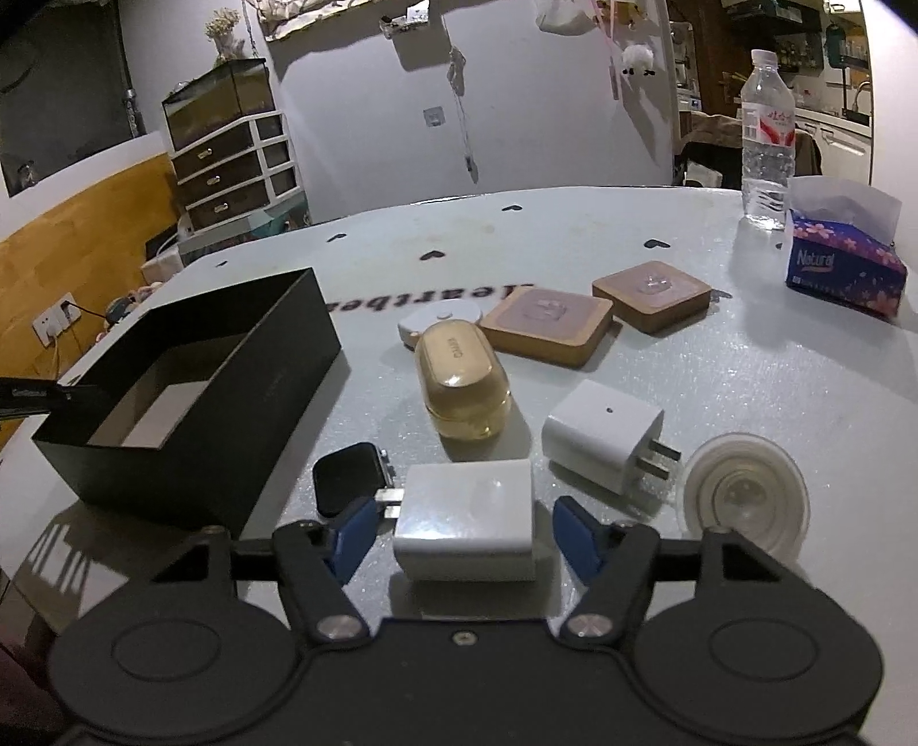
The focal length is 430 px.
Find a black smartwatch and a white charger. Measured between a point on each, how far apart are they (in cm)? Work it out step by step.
Black smartwatch: at (346, 480), depth ~ 19.7 cm
White charger: at (468, 518), depth ~ 15.2 cm
Difference in the image plane ~ 5.9 cm
Depth difference = 19.7 - 15.2 = 4.5 cm
Straight-line distance = sqrt(difference in the image plane**2 + depth difference**2) = sqrt(5.9**2 + 4.5**2) = 7.4 cm
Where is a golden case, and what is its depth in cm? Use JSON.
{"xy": [461, 382], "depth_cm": 19.8}
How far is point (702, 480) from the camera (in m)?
0.14
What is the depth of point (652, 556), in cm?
7.5
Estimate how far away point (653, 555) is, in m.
0.08
